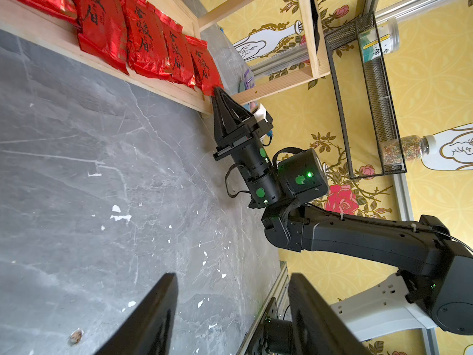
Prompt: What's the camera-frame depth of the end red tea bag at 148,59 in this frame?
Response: About 22.6cm

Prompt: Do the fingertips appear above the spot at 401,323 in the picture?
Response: Yes

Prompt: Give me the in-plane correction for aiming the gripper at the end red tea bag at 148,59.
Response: 9.2cm left, then 9.3cm up

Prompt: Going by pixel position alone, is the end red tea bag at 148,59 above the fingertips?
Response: Yes

